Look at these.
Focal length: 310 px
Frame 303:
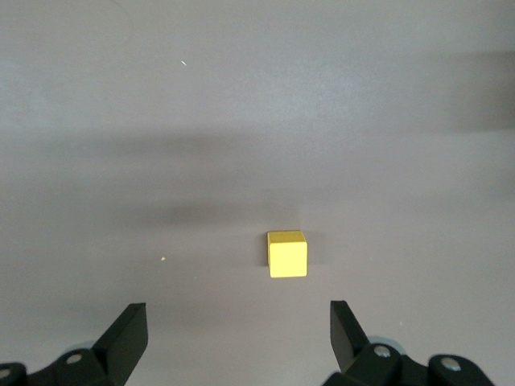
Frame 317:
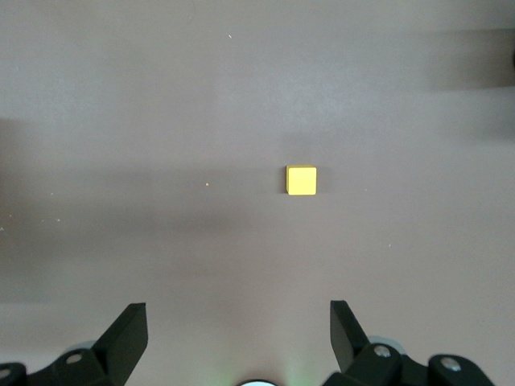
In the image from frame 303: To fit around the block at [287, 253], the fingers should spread 2 in.
